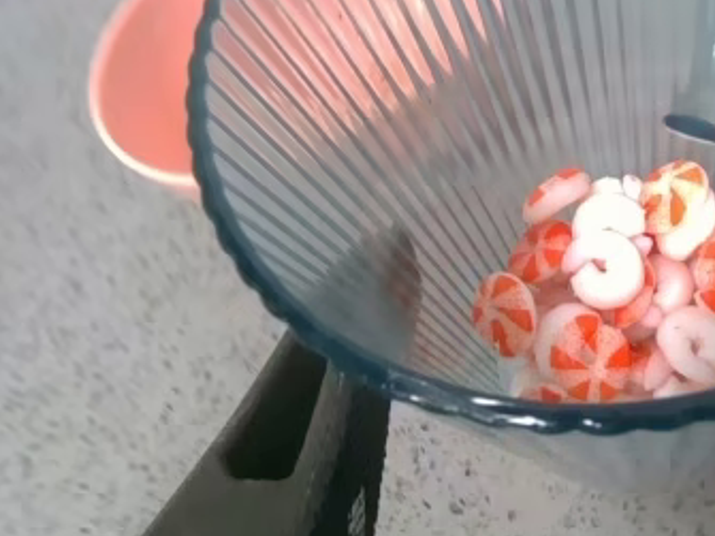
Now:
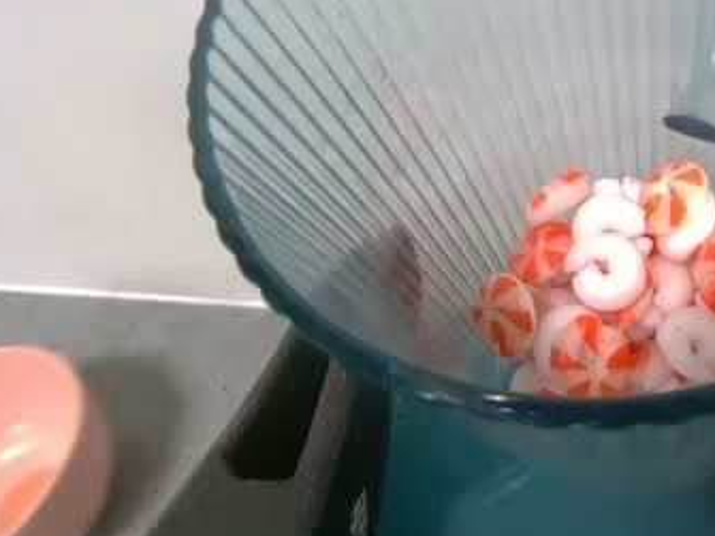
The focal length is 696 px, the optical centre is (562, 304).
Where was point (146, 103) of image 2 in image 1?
out of view
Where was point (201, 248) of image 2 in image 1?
out of view
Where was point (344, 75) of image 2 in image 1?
moved
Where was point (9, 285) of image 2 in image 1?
out of view
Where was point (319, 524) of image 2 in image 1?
on the gripper
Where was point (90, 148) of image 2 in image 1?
out of view
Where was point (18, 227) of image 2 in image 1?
out of view
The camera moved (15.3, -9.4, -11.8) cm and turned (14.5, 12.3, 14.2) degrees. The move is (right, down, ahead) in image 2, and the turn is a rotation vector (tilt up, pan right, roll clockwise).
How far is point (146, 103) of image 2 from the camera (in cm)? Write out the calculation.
Same point in image 1: out of view, so can't triangulate
Depth ≈ 38.8 cm
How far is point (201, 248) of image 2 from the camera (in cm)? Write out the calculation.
Same point in image 1: out of view, so can't triangulate
Depth ≈ 47.5 cm
